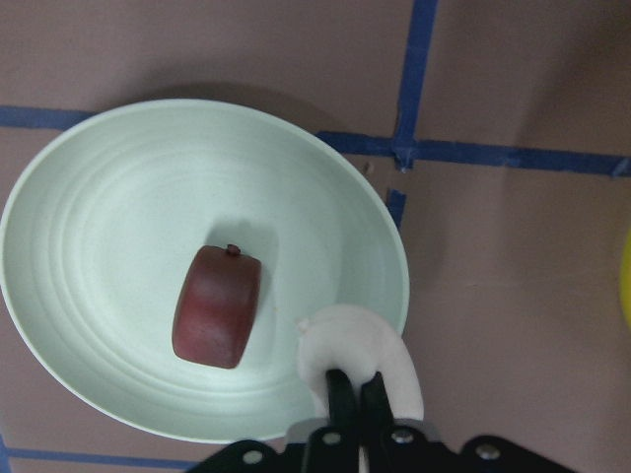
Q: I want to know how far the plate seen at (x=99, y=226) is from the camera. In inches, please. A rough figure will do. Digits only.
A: 9
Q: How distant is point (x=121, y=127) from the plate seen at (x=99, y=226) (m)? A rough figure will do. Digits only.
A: 0.06
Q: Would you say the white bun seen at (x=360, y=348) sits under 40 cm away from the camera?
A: Yes.
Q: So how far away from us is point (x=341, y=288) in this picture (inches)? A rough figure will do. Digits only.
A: 10
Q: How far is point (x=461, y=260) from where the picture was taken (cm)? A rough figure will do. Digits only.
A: 25
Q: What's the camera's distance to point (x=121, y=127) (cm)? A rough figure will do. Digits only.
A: 20
